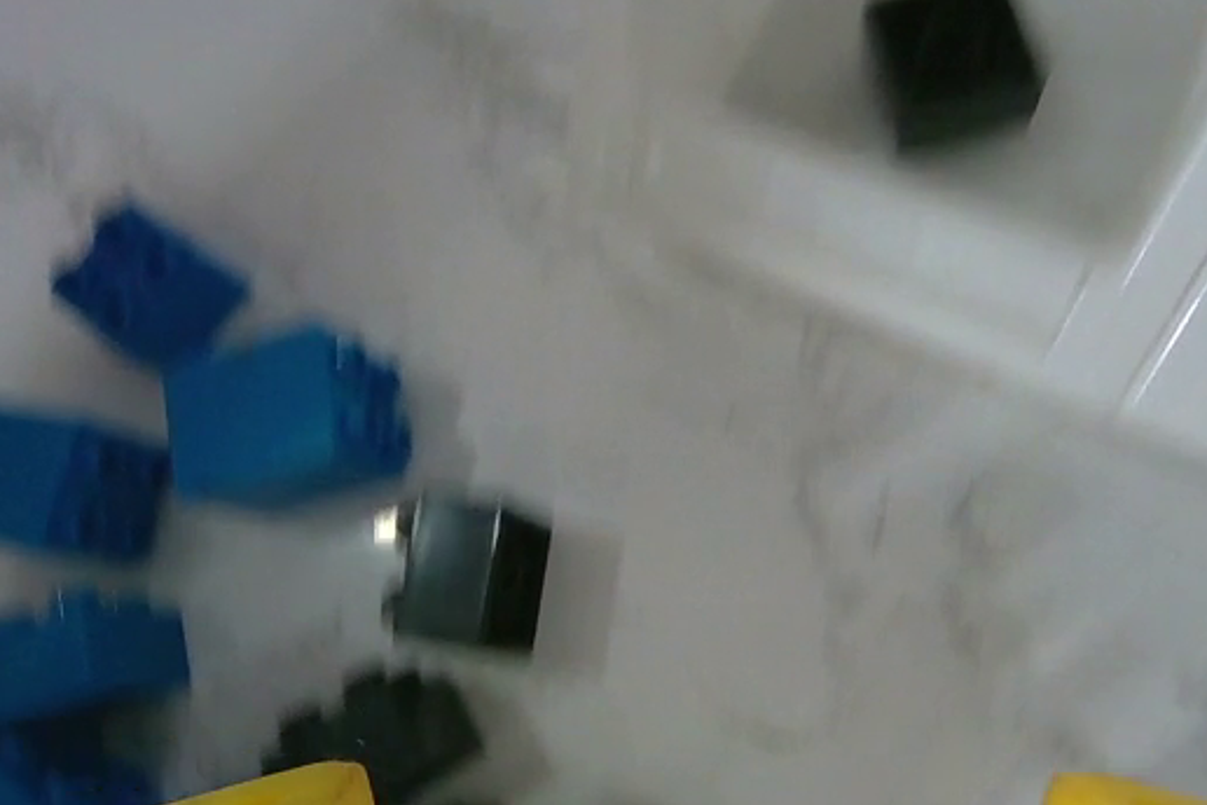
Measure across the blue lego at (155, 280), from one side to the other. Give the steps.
True size ≈ 3.0 cm
Edges: (110, 340), (188, 238)
Size in pixels = sqrt((188 - 110)^2 + (340 - 238)^2) = 128 px
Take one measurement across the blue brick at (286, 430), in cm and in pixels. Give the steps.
True size ≈ 3.6 cm
Edges: (264, 341), (303, 498)
Size in pixels = sqrt((303 - 264)^2 + (498 - 341)^2) = 162 px
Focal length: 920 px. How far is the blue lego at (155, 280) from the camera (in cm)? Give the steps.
Depth = focal length * true size / size in pixels = 920 * 3.0 / 128 = 21.6 cm
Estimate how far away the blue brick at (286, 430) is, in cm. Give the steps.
Depth = focal length * true size / size in pixels = 920 * 3.6 / 162 = 20.4 cm
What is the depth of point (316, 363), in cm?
19.7
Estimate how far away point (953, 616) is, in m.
0.197
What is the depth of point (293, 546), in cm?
22.2
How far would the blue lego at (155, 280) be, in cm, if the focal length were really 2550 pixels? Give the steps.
Depth = focal length * true size / size in pixels = 2550 * 3.0 / 128 = 59.8 cm
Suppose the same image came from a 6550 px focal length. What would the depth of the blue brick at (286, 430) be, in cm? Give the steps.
Depth = focal length * true size / size in pixels = 6550 * 3.6 / 162 = 145.6 cm
